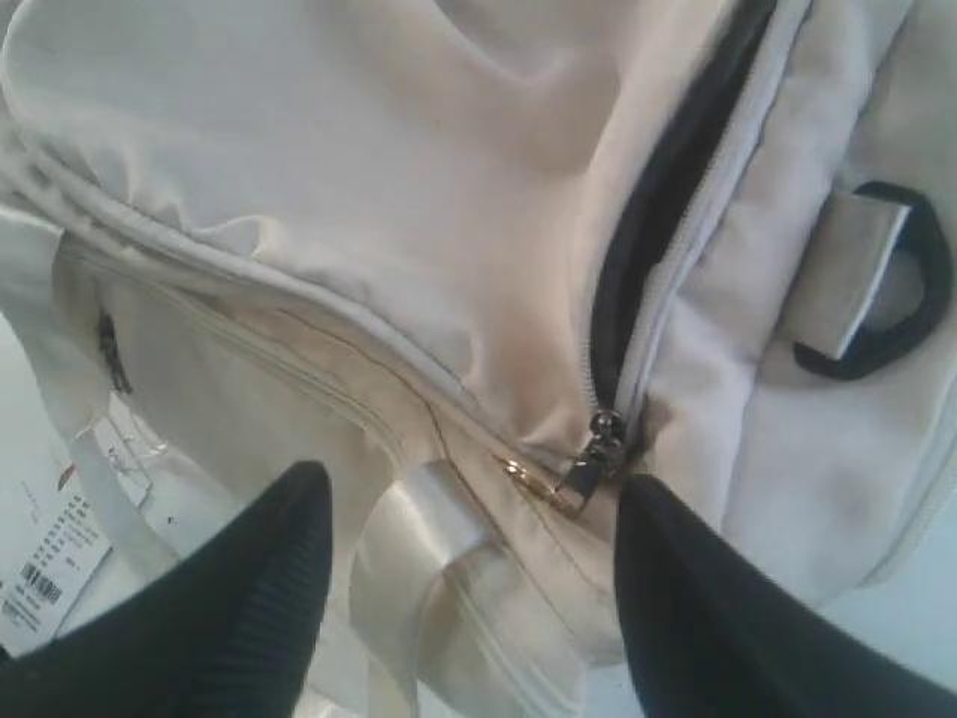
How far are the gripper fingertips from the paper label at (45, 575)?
38.6 centimetres
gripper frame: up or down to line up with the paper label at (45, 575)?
down
